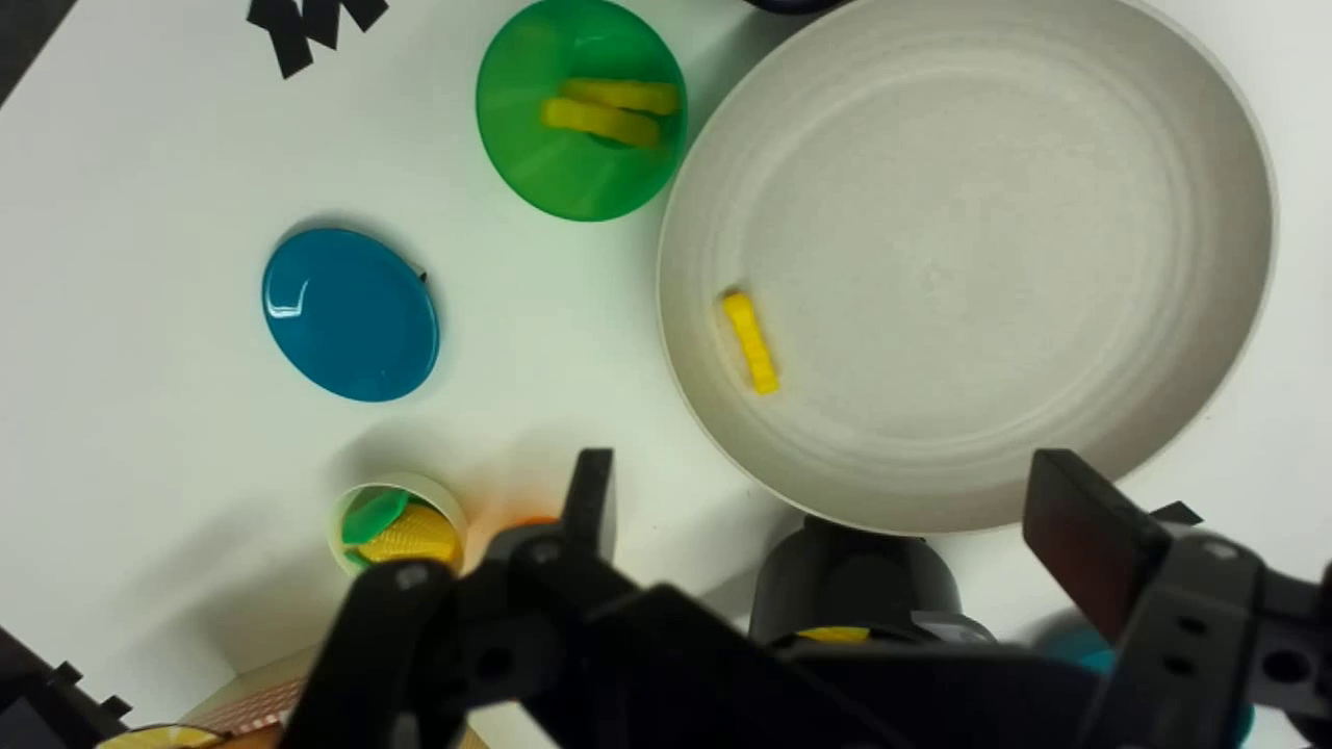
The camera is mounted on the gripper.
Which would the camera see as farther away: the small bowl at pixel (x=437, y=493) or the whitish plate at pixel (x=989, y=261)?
the small bowl
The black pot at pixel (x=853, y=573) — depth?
37.3 cm
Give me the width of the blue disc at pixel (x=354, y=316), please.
9.9 cm
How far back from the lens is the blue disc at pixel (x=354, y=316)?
40.0 cm
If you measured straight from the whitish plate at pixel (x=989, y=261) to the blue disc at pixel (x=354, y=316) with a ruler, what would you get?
31.5 cm
